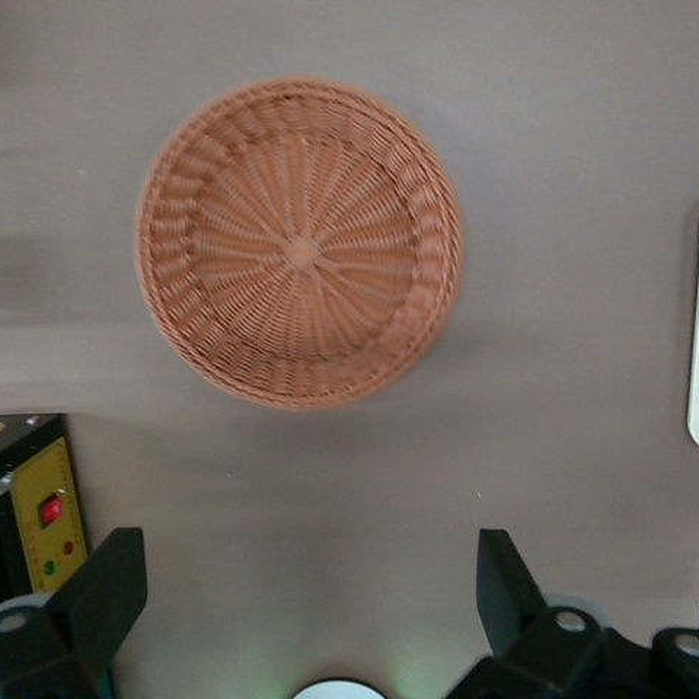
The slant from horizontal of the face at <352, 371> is 55 degrees.
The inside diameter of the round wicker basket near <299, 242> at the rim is 26.9 centimeters.
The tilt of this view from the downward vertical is 14 degrees.
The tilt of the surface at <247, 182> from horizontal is 6 degrees.
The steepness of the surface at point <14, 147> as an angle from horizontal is 0 degrees.
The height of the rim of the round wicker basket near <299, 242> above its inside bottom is 4.9 centimeters.
